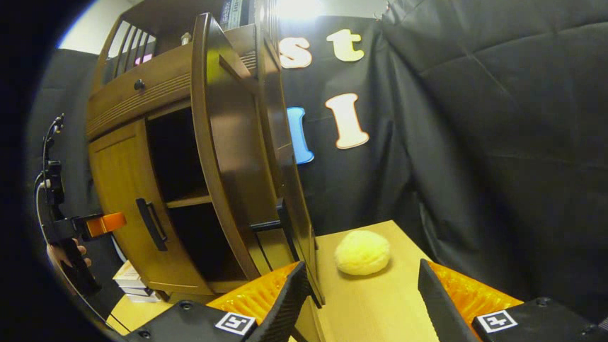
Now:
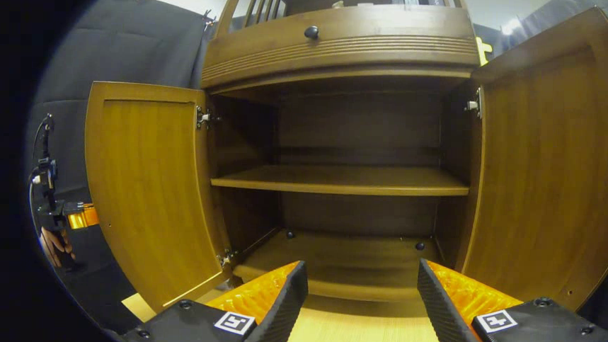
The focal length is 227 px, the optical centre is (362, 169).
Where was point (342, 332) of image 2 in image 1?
hidden
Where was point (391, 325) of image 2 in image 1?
hidden
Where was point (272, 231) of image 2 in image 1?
hidden
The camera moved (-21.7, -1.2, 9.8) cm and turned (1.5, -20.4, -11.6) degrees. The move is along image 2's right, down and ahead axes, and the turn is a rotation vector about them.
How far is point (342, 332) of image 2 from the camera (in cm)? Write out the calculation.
In image 1: hidden, so can't triangulate
Depth ≈ 38.8 cm
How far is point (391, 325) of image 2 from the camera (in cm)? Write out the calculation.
In image 1: hidden, so can't triangulate
Depth ≈ 41.2 cm
